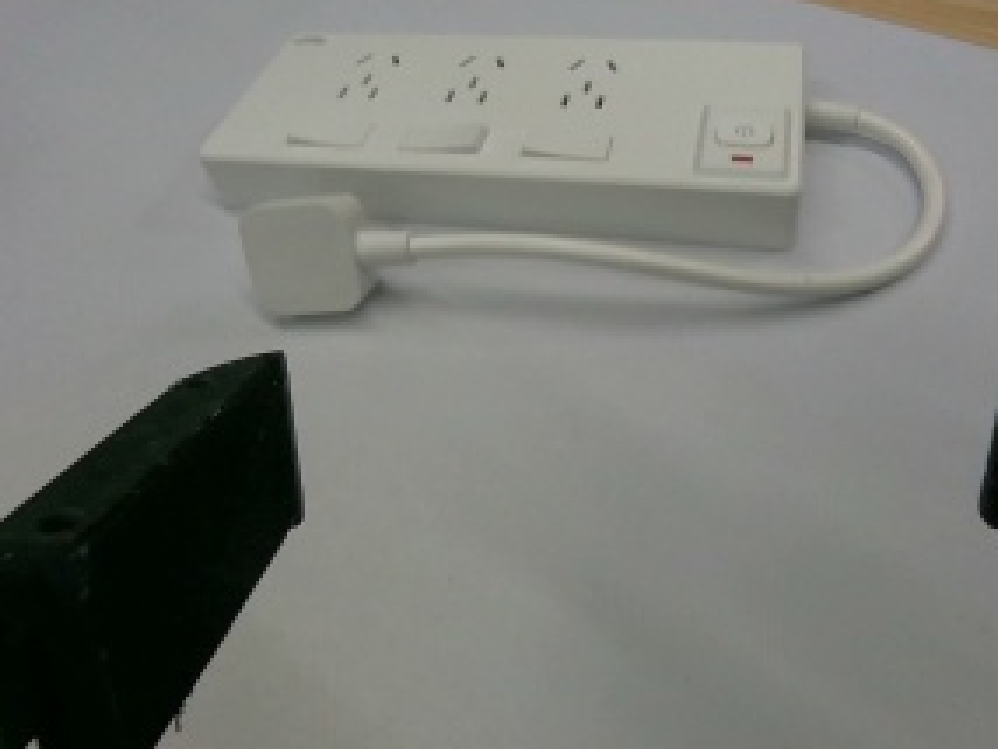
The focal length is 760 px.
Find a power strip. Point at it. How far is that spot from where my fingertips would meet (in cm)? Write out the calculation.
Where the fingertips would meet: at (633, 373), depth: about 11.2 cm
Power strip: at (555, 134), depth: about 25.9 cm
Ahead = object depth - fingertip depth = 25.9 - 11.2 = 14.7 cm
Right of the fingertips: about -1.5 cm
Down from the fingertips: about -7.2 cm
Total distance = sqrt(ahead^2 + right^2 + down^2) = sqrt(14.7^2 + (-1.5)^2 + (-7.2)^2) = 16.4 cm
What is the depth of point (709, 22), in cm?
34.6
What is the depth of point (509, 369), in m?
0.228
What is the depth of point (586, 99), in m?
0.272
